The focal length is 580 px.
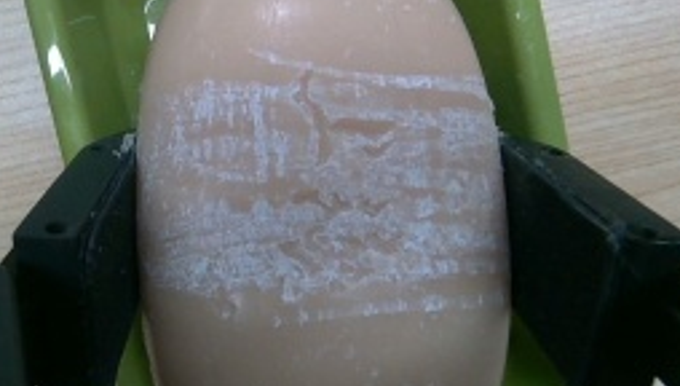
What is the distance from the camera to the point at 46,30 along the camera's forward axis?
0.330 ft

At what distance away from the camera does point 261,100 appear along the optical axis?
7.5 centimetres

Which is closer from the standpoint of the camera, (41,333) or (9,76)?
(41,333)

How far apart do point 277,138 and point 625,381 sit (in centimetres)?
5.4

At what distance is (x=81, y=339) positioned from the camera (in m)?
0.068

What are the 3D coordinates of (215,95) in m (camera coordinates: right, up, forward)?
(-0.017, 0.013, 0.075)

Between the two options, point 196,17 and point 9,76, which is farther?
point 9,76

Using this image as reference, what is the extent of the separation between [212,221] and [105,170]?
19 millimetres

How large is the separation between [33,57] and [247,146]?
9.2 cm

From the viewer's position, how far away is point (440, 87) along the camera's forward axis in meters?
0.081

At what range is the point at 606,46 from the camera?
0.147 meters

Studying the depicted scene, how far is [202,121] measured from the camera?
0.075 meters

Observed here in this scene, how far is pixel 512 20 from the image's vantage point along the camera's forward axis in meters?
0.108

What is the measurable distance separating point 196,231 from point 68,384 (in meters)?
0.025

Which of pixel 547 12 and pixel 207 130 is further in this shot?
pixel 547 12

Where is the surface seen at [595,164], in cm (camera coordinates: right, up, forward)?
(6.1, 0.7, 15.0)

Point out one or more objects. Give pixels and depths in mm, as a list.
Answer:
- green dish (81,6): 110 mm

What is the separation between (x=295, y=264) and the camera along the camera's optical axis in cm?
7.4
